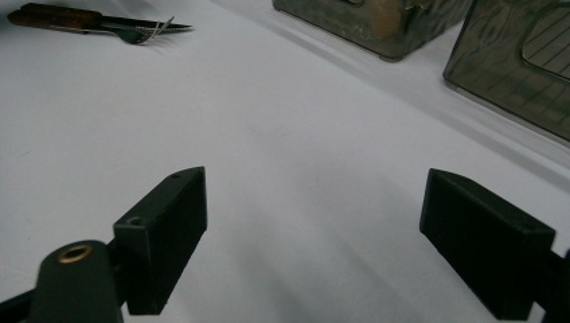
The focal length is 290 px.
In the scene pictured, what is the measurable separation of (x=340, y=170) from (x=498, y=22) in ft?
0.371

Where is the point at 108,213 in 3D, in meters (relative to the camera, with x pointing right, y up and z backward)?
(-0.093, -0.027, -0.154)

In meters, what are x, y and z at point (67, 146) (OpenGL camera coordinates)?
(-0.142, 0.010, -0.190)

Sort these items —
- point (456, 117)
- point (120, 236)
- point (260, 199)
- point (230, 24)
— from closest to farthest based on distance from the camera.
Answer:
point (120, 236)
point (260, 199)
point (456, 117)
point (230, 24)

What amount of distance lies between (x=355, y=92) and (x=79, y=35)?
28.0 centimetres

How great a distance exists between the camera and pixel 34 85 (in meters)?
0.239

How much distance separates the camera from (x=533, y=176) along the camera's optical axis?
5.80 inches

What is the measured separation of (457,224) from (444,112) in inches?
4.81

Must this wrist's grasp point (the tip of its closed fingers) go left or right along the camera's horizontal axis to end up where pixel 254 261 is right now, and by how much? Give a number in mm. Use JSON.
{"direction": "left", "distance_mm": 22}

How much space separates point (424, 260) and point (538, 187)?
74 mm

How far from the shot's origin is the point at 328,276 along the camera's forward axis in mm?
124

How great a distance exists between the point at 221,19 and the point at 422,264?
0.274 m

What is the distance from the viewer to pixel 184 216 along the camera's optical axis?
79mm

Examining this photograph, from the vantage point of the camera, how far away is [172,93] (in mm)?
216

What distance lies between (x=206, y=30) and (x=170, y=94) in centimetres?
9.6

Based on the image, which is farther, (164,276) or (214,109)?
(214,109)

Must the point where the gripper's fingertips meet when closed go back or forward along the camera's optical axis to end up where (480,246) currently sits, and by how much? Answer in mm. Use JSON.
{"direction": "back", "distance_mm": 40}

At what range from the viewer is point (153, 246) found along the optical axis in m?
0.064

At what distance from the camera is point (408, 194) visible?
146 millimetres

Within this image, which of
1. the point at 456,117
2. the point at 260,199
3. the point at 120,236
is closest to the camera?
the point at 120,236

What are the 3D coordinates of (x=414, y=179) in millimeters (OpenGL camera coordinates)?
(67, -9, -151)

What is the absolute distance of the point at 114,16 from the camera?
29.3 cm

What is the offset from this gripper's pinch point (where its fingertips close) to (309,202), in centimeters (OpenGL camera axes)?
(0.4, -1.4, -3.5)

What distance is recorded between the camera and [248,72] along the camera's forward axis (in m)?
0.225

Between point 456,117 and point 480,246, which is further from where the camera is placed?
point 456,117

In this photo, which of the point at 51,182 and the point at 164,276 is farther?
the point at 51,182

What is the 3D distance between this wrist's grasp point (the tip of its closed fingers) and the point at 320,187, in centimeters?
4.2
